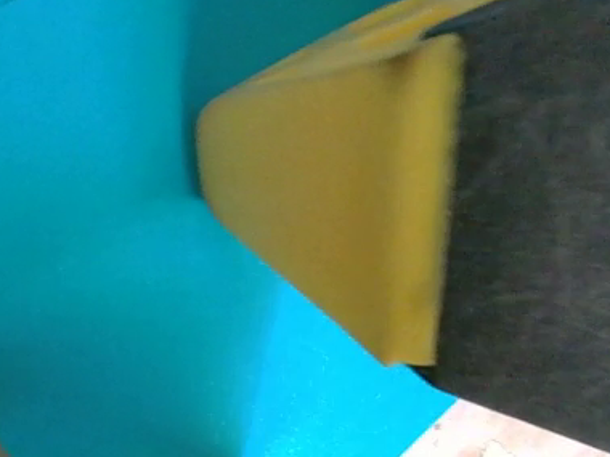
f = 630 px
Which is closer: point column 223, row 44, point column 398, row 414?
point column 223, row 44
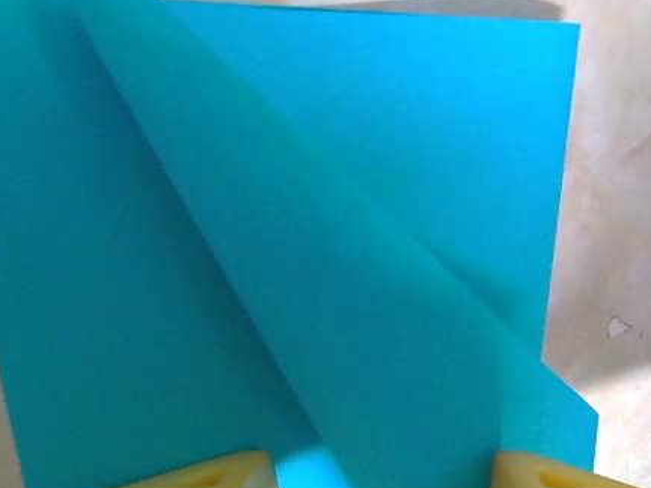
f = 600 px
Which is closer: point column 645, row 235, point column 360, row 216?
point column 360, row 216
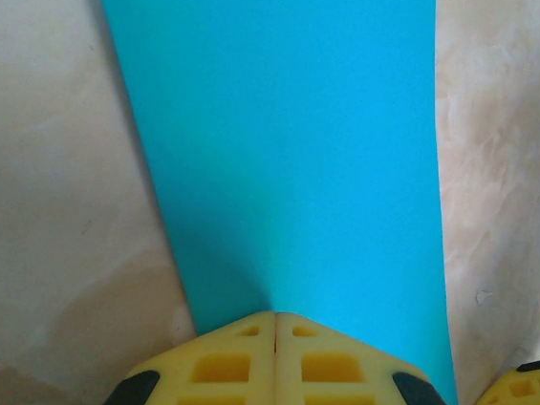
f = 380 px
Which is closer: point column 4, row 357, point column 519, row 217?
point column 4, row 357
